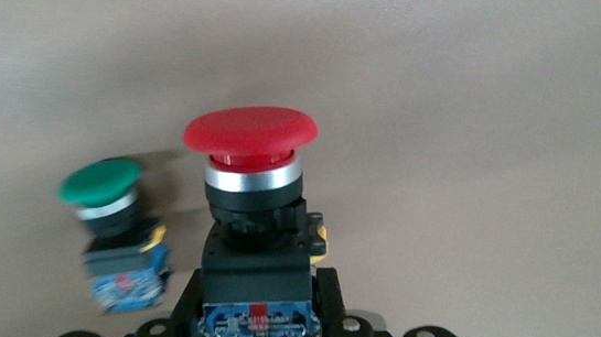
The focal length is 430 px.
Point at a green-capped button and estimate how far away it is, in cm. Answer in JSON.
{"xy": [103, 182], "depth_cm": 21.3}
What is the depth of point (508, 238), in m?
0.252
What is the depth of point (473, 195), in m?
0.243
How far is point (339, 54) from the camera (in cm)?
21.7
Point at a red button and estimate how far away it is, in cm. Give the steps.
Location: (249, 139)
Edges: (183, 139), (312, 139)
Size in the image = 312 - 183 = 129 px
Actual size ~ 3.9 cm
Depth = focal length * actual size / size in the image = 430 * 3.9 / 129 = 13.0 cm
